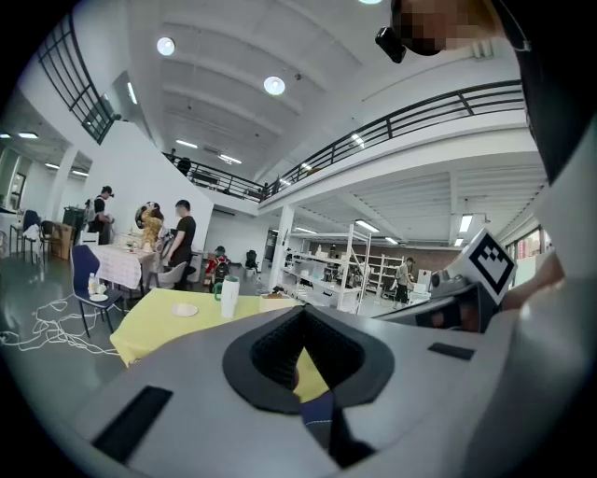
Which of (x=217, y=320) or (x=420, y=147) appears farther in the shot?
(x=420, y=147)

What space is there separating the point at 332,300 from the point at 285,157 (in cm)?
600.0

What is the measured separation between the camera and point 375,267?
617.5cm

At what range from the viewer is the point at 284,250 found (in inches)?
140.41

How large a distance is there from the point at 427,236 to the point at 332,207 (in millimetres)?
4131

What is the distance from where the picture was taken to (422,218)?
3133 mm

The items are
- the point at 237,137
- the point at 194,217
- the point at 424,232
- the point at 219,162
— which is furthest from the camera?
the point at 219,162

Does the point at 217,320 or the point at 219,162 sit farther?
the point at 219,162

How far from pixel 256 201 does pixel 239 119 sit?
3705 millimetres

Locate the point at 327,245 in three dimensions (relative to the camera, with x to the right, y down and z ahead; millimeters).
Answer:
(1256, 383, 6347)

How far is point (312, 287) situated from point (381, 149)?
128.80 inches

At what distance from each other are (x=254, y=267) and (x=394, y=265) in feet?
21.31

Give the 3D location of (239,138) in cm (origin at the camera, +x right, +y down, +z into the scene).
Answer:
(-302.8, -486.6, 582.8)

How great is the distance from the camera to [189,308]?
2.079 feet

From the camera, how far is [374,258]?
252.09 inches

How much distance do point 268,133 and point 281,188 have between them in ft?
9.20

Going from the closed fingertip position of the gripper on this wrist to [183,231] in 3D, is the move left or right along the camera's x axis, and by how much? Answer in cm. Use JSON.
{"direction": "left", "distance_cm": 169.7}

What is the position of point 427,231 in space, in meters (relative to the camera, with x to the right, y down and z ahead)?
(4.493, -0.166, 3.975)

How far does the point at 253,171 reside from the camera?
8.28 metres

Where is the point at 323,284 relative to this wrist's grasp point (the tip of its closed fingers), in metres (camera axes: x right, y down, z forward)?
(0.370, 0.737, 2.139)

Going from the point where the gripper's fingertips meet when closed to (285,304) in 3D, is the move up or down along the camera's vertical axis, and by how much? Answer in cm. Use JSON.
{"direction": "down", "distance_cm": 37.8}

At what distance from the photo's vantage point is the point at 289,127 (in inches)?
205.13

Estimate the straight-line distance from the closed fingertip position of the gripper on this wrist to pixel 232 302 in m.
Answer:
0.79

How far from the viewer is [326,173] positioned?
244.6cm

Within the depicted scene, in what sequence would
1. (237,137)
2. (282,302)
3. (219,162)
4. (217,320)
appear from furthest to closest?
(219,162) → (237,137) → (282,302) → (217,320)

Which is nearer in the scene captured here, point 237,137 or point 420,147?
point 420,147

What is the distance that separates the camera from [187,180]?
287.7cm
